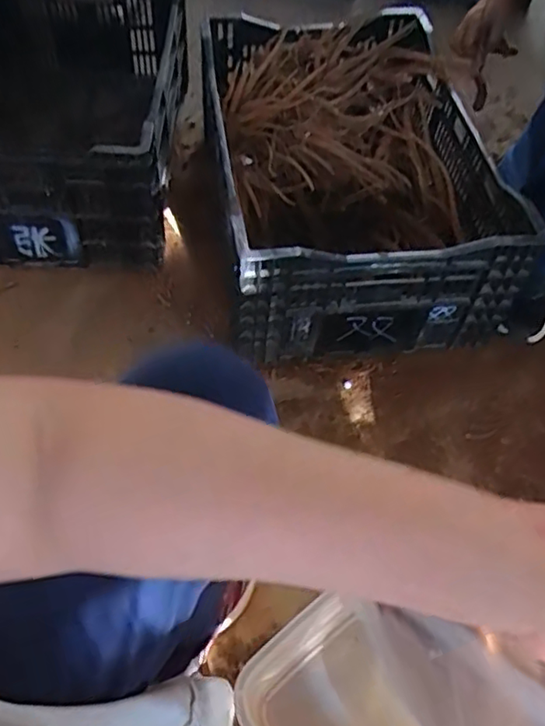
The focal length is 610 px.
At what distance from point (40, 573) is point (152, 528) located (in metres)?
0.070

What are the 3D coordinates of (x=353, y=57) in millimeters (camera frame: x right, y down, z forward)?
(136, -517, 1037)

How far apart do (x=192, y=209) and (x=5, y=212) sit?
31.3 centimetres

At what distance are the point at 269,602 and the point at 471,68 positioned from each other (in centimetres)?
95.2

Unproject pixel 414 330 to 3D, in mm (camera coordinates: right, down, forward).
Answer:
(208, -47, 899)

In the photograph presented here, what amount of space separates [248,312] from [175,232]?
1.168ft

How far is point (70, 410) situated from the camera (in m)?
0.252

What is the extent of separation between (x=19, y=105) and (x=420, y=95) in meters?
0.822

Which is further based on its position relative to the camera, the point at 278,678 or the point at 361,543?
the point at 278,678

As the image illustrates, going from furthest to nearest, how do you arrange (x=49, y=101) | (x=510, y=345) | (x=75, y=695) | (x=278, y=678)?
(x=49, y=101) > (x=510, y=345) > (x=278, y=678) > (x=75, y=695)

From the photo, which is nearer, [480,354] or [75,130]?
[480,354]

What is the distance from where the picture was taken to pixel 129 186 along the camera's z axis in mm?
850

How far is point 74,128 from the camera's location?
4.197ft

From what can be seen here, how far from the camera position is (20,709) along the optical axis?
33.5 cm

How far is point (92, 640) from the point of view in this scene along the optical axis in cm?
35.0

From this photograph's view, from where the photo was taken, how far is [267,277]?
29.54 inches

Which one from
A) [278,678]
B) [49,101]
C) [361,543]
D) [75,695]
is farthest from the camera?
[49,101]

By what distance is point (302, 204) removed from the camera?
1015mm

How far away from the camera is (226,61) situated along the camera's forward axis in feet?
3.423

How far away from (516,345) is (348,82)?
50.6 centimetres

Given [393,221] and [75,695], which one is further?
[393,221]

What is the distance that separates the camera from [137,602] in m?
0.356

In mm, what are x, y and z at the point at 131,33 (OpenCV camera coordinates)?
(-283, -662, 1214)
